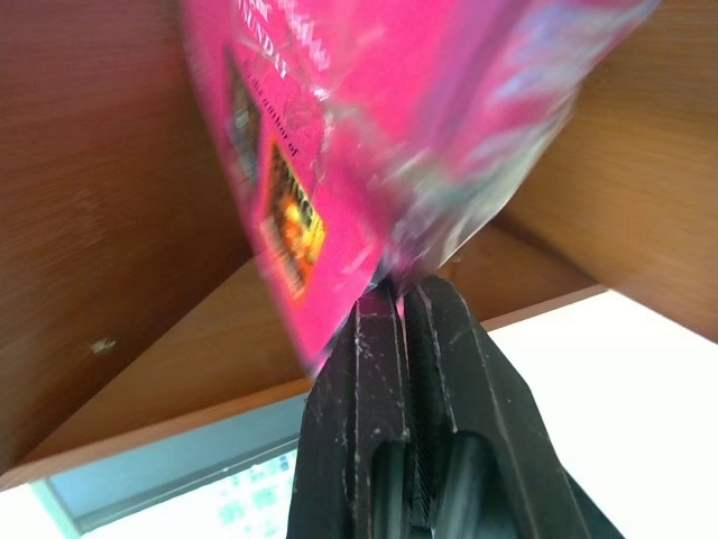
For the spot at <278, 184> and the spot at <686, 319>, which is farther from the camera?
the spot at <686, 319>

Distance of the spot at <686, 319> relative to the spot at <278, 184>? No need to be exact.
approximately 232 mm

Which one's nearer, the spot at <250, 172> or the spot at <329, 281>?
the spot at <329, 281>

